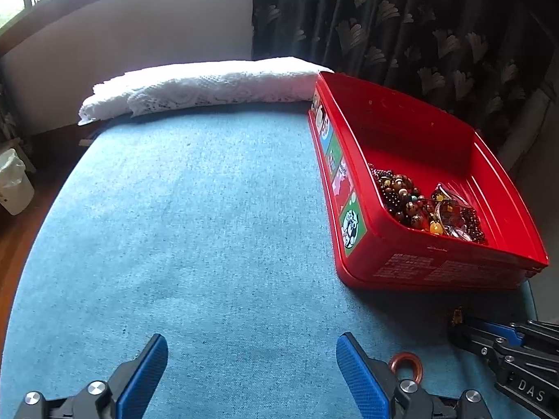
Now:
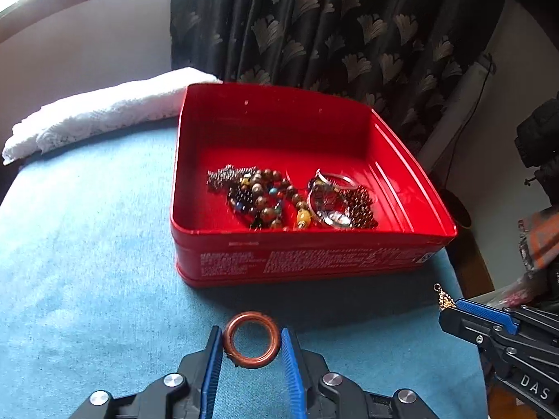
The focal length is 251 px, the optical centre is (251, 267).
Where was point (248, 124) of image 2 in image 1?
[368, 124]
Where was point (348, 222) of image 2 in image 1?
[471, 239]
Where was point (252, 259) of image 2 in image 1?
[428, 265]
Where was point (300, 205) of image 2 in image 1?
[432, 216]
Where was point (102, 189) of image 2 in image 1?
[225, 162]
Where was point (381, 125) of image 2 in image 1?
[482, 147]
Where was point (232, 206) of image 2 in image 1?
hidden
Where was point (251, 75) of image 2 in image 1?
hidden
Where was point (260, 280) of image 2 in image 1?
[414, 287]
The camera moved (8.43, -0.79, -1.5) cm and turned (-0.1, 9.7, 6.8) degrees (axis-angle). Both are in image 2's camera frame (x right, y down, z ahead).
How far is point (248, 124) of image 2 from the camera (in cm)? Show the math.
Same point in image 1: (368, 124)
Lens distortion: too large to triangulate
Depth ≈ 28.7 cm
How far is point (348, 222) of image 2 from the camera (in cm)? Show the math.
Same point in image 1: (471, 239)
Lens distortion: too large to triangulate
Depth ≈ 21.7 cm
